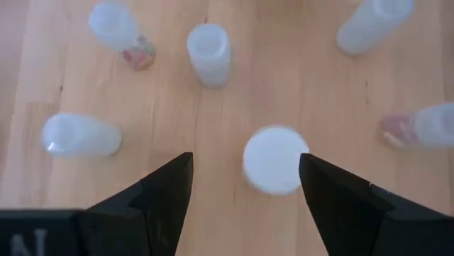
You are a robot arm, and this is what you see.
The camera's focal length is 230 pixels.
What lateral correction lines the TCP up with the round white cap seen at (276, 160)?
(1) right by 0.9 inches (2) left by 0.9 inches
1
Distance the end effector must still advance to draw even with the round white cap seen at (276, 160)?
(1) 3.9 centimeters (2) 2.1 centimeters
1
